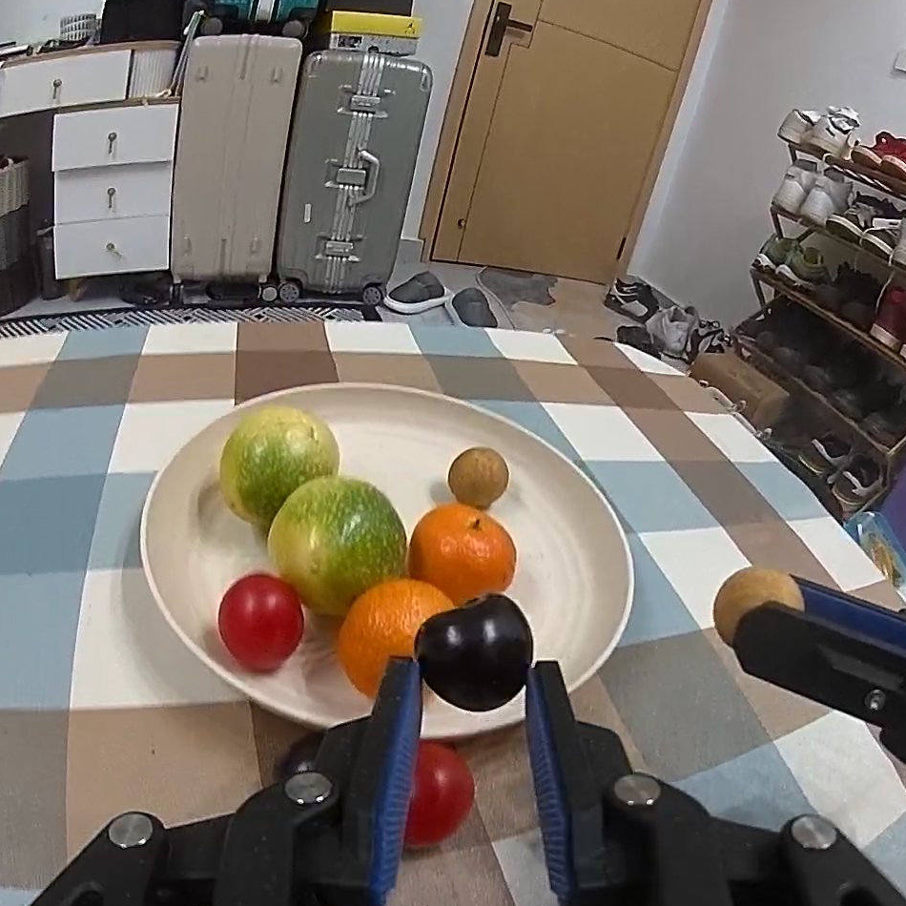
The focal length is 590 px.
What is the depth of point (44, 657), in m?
0.202
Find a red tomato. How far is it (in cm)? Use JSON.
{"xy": [261, 622], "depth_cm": 20.8}
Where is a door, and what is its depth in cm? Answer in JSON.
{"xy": [566, 91], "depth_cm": 222.3}
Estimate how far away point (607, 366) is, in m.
0.560
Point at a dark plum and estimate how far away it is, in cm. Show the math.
Location: (476, 650)
Edges: (458, 607), (498, 708)
Size in pixels = sqrt((498 - 458)^2 + (708 - 607)^2) = 109 px
Real size ≈ 2.6 cm
Depth = focal length * real size / size in pixels = 590 * 2.6 / 109 = 14.1 cm
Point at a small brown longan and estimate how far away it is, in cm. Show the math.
Location: (478, 477)
Edges: (457, 456), (498, 498)
Size in pixels = sqrt((498 - 457)^2 + (498 - 456)^2) = 59 px
Real size ≈ 3.3 cm
Depth = focal length * real size / size in pixels = 590 * 3.3 / 59 = 33.0 cm
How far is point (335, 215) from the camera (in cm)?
159.9
